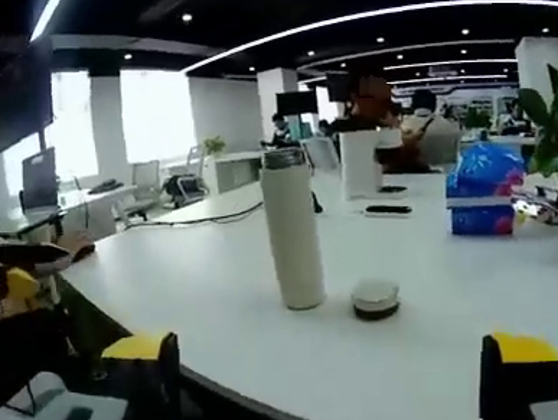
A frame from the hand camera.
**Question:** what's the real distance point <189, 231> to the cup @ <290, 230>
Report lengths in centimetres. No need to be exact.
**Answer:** 58 centimetres

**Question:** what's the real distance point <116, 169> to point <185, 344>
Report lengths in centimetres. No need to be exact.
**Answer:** 538 centimetres

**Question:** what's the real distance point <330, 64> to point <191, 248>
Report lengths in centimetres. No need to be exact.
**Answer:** 624 centimetres

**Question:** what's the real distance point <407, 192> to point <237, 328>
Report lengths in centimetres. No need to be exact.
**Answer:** 74 centimetres

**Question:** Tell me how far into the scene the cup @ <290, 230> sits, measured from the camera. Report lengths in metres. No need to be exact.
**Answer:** 0.38 metres

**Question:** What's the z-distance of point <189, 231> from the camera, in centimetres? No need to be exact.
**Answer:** 88 centimetres

